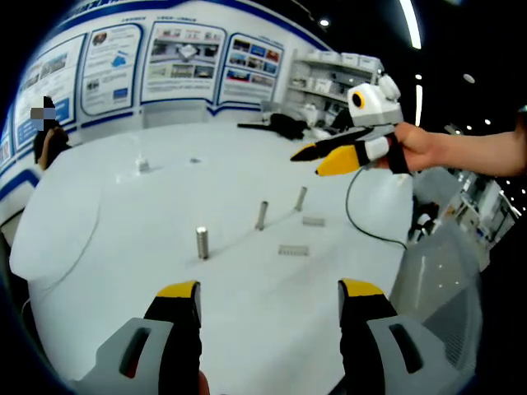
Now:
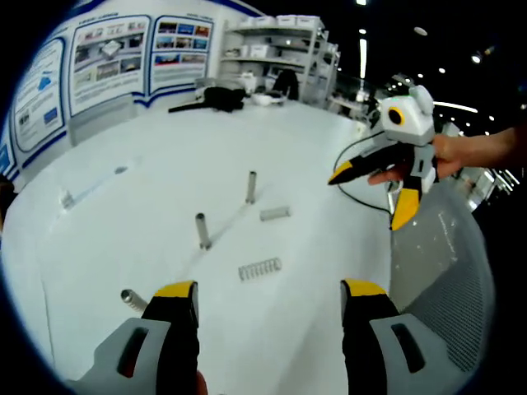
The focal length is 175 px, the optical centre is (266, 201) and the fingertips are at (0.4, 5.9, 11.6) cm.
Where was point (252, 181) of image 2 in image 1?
[302, 194]
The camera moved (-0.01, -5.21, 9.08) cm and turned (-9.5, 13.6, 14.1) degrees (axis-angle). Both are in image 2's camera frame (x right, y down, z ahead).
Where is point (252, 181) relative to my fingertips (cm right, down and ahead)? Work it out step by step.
Match in image 1: (302, 194)
Lens distortion: small
Without the rotation = (302, 194) rotated by (9.5, -13.6, -14.1) degrees = (254, 161)
Shift in y = 161 - 181 = -20 px
Pixels from centre = 161 - 201 = -40 px
Depth = (focal length * move down - pixels from centre * move ahead) / shift = (175 * (-5.21) - (-40) * 9.08) / (-20) = (-911.75 - (-363.2)) / (-20) = -548.55 / (-20) = 27.4 cm
Right of the camera = (x - centre x) * depth / focal length = (252 - 266) * 27.4 / 175 = -2.2 cm
Down from the camera = (y - centre y) * depth / focal length = (181 - 201) * 27.4 / 175 = -3.1 cm
From the fingertips = (right, down, depth) - fingertips = (-2.2, -3.1, 27.4) - (0.4, 5.9, 11.6) = (-2.6, -9.0, 15.8) cm
Would closing now pinch that exact spot? no
